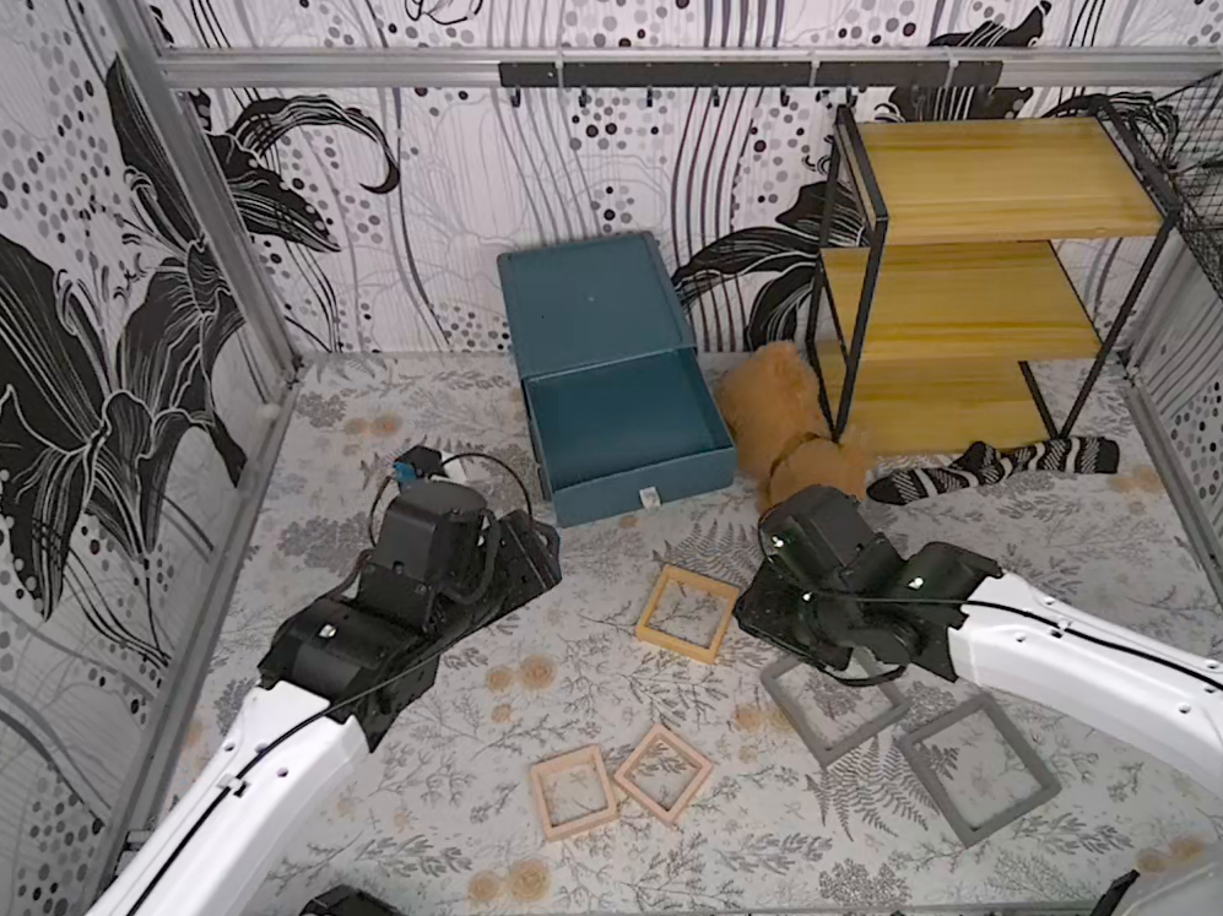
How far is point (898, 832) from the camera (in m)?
0.84
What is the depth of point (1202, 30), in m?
0.93
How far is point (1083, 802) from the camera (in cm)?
85.6
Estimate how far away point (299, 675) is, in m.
0.51
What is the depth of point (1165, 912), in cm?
58.2
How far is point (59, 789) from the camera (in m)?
0.83
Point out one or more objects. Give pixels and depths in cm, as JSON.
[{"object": "striped sock", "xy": [977, 462], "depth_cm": 109.9}, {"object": "yellow wooden shelf rack", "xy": [977, 281], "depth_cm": 108.5}]
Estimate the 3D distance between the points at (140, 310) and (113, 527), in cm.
22.9
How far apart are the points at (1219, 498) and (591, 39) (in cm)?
92.1
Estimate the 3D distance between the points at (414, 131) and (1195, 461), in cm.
104.9
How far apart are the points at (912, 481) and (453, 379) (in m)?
0.61
